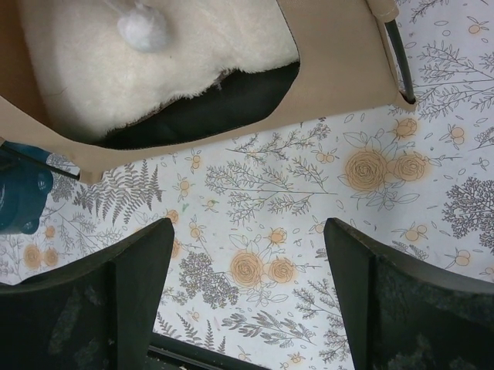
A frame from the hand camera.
If something struck the white fluffy cushion @ (100, 85) on its left as seen in the photo, would the white fluffy cushion @ (100, 85) move toward the middle or the edge of the frame? Return JSON.

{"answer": "the middle"}

Suppose you trimmed away the left half of the picture. Would most of the white fluffy cushion @ (100, 85) remain? Return JSON.

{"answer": "no"}

